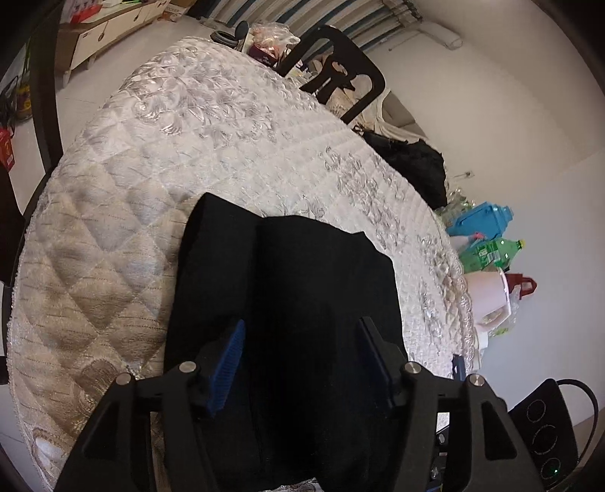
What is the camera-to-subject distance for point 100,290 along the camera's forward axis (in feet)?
0.291

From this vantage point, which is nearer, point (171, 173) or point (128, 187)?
point (128, 187)

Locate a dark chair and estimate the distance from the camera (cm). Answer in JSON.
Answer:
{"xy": [337, 72], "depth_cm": 62.3}

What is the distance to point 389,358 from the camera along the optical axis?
0.274ft

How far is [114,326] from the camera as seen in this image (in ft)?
0.294

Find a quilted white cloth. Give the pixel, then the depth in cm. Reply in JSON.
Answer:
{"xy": [170, 151], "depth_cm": 14.5}

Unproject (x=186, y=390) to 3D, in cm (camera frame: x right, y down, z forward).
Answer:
(-3.6, 4.2, 6.0)

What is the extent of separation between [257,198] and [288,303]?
100 millimetres

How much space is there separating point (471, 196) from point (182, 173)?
2406 mm

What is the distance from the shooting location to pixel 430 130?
78.34 inches

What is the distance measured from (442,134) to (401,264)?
2469mm

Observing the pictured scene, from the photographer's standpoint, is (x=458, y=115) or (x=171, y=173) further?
(x=458, y=115)

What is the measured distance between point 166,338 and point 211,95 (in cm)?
24.6

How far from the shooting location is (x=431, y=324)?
415mm

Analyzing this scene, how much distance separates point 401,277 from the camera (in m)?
0.365

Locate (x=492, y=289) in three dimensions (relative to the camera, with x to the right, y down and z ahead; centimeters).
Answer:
(52.4, 7.9, 45.8)

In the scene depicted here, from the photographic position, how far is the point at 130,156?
0.119 meters

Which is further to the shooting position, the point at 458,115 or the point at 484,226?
the point at 458,115

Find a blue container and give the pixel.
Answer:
(487, 231)

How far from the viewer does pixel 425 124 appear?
202.2 centimetres

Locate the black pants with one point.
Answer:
[295,303]
